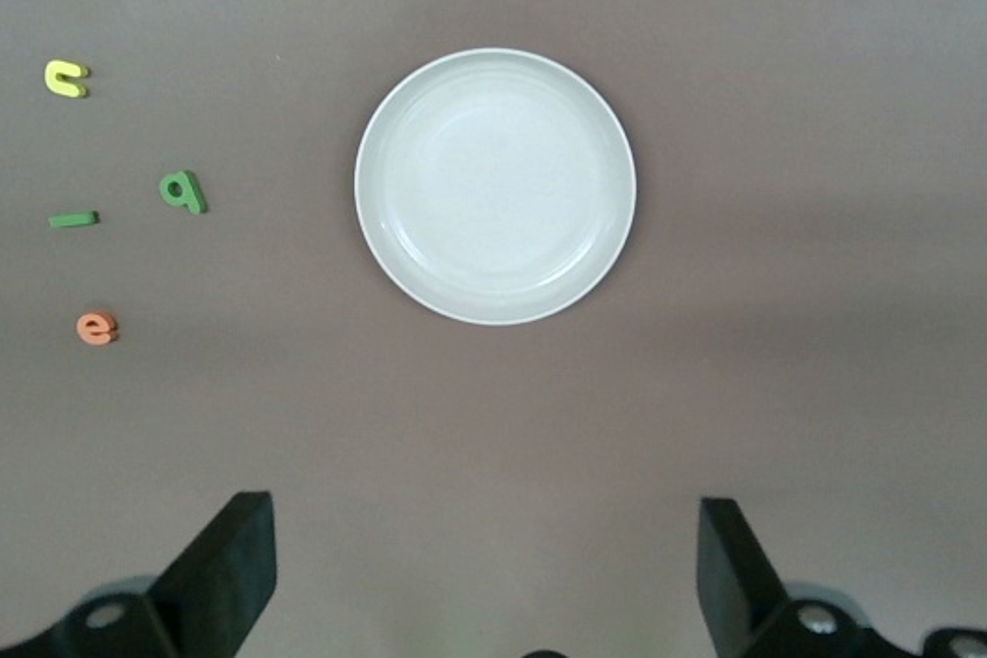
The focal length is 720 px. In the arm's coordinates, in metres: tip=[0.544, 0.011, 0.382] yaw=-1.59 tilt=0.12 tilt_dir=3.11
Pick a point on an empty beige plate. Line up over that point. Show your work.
Empty beige plate: at (495, 187)
Spot straight below the gripper: (520, 211)
Error right in the picture ~ -0.018 m
Error up in the picture ~ 0.018 m
Picture right, in the arm's axes = (cos(yaw), sin(yaw)) = (cos(-1.59), sin(-1.59)) = (-0.019, -1.000)
Picture up, in the arm's axes = (-sin(yaw), cos(yaw)) = (1.000, -0.019)
Move = error right * picture right + error up * picture up = -0.018 * (-0.019, -1.000) + 0.018 * (1.000, -0.019) = (0.018, 0.018) m
Target = tip + move = (0.544, 0.011) + (0.018, 0.018) = (0.562, 0.029) m
Length of the move = sqrt(0.018**2 + 0.018**2) = 0.025 m
Already lined up (within 0.02 m)? 0.025 >= 0.02, so no
